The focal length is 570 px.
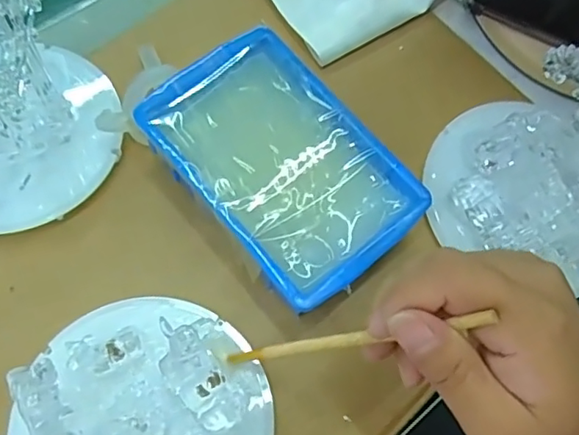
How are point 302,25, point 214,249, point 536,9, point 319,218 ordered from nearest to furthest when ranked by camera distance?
point 319,218
point 214,249
point 302,25
point 536,9

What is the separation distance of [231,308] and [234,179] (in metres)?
0.078

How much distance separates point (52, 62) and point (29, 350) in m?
0.178

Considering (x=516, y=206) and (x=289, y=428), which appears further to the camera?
(x=516, y=206)

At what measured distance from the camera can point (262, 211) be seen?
0.302 metres

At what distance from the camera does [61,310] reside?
326mm

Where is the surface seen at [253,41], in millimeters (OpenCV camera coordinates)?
(-21, -101, 329)

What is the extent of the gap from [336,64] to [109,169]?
0.166 m

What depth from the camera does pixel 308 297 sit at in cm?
28.3

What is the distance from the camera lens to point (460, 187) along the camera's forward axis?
343 mm

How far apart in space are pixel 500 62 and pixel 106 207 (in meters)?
0.283

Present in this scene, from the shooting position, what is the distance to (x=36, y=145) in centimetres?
33.1

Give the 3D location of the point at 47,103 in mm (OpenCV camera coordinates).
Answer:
(-146, -69, 346)

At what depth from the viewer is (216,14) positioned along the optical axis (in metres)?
0.400

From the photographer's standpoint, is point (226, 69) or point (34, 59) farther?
point (34, 59)

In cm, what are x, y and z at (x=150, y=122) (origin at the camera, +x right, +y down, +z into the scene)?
(-7.4, -5.1, 30.6)

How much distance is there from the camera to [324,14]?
0.396 m

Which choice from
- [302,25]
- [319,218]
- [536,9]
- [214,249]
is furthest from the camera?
[536,9]

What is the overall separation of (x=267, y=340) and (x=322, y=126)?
12.3 cm

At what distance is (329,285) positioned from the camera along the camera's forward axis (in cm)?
28.6

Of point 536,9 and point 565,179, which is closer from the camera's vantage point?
point 565,179

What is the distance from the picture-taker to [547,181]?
350 mm

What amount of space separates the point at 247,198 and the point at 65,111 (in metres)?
0.133
